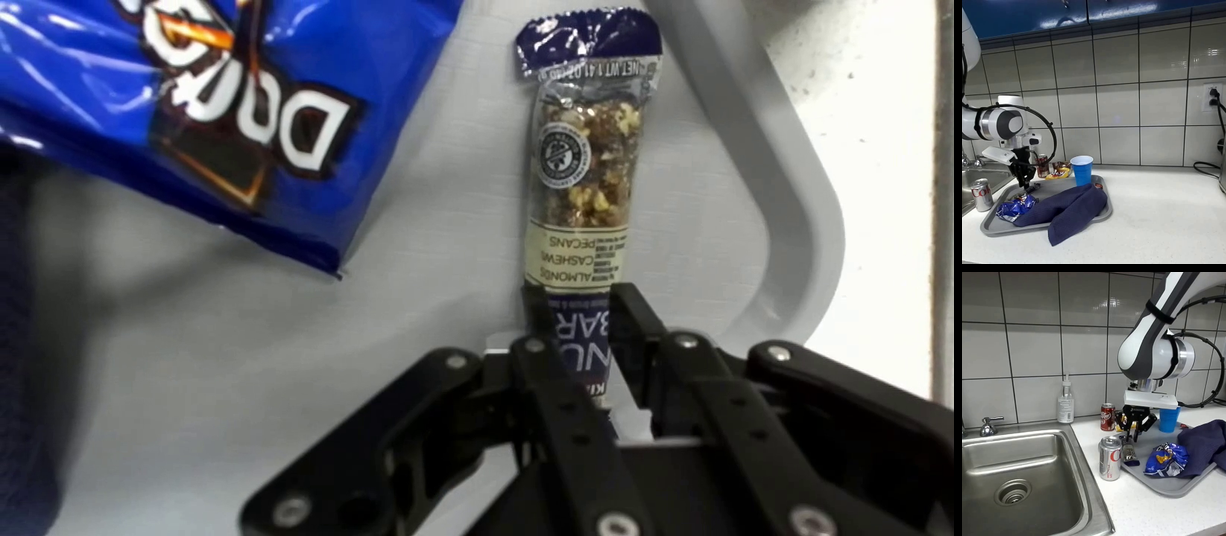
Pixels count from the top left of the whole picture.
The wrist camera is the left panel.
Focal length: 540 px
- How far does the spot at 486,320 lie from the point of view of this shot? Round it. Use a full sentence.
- From the viewpoint of this photo, the spot at 486,320 is 21cm away.
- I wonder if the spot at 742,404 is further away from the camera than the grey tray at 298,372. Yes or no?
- No
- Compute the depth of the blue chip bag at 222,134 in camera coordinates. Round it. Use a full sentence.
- The range from the camera to the blue chip bag at 222,134 is 12cm.
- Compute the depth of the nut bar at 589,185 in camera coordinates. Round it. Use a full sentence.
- The distance between the lens and the nut bar at 589,185 is 17cm.
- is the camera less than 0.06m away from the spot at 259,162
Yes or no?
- No
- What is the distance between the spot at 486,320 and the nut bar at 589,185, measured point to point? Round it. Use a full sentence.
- Between the spot at 486,320 and the nut bar at 589,185, the distance is 7cm.
